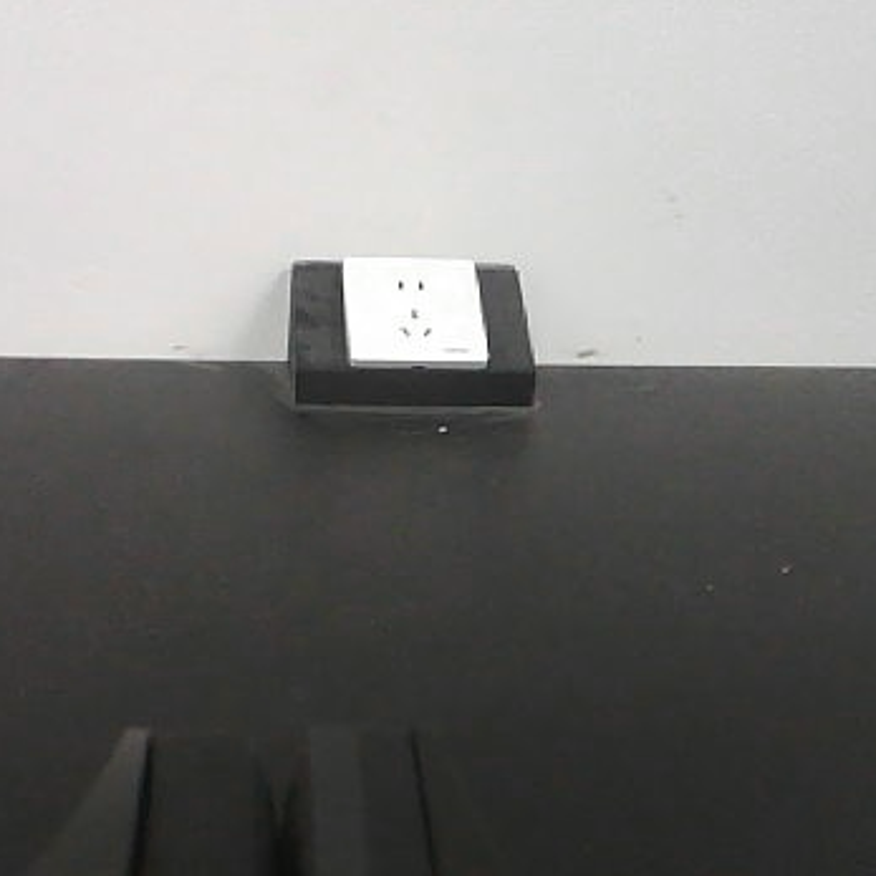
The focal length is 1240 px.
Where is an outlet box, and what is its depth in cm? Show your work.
Position in the image: (415, 314)
Edge pixels: (347, 313), (480, 313)
Span in the image = 480 − 347 = 133 px
Physical span ≈ 8.3 cm
Distance = focal length × physical span / span in the image = 1240 × 8.3 / 133 = 77.4 cm
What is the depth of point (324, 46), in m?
0.746
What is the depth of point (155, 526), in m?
0.587
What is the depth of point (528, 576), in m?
0.551
